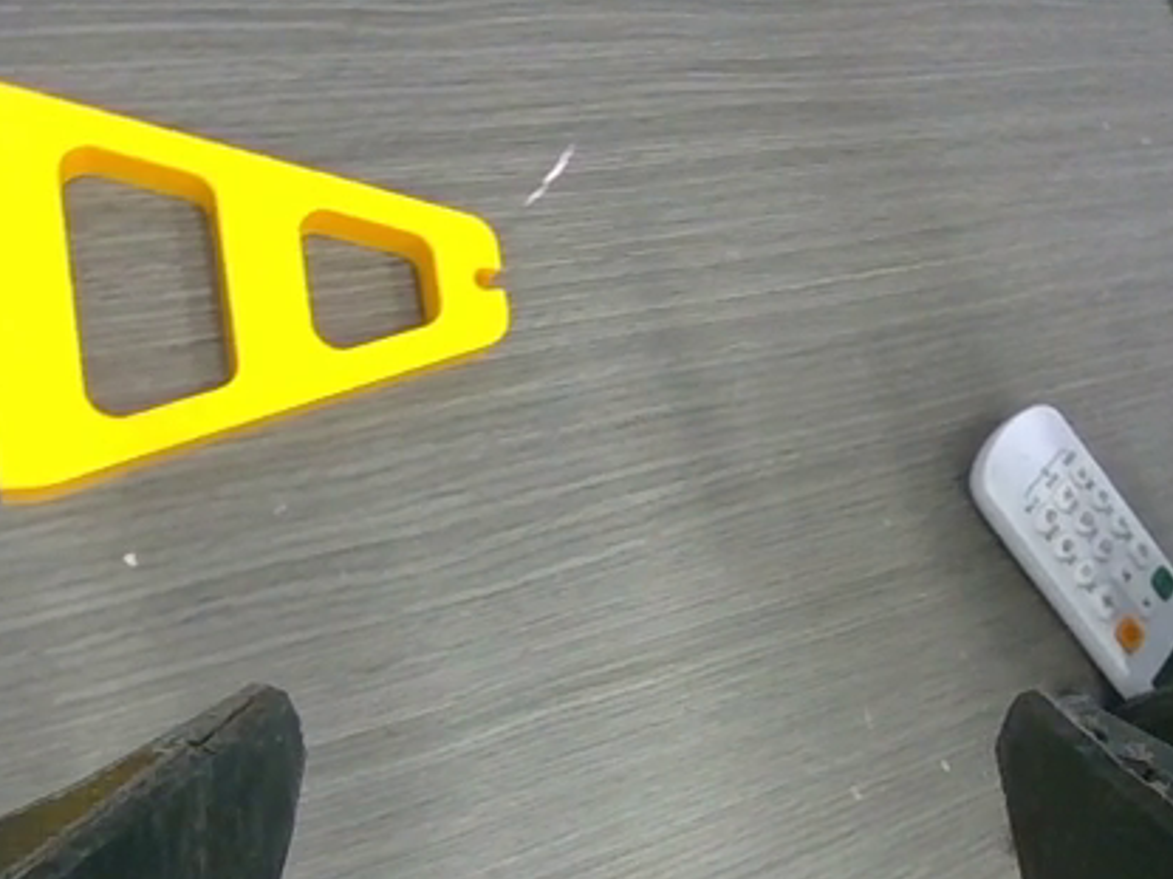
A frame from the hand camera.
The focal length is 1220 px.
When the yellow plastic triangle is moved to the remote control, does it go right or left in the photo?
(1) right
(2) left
1
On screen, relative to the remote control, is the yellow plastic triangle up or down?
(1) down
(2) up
2
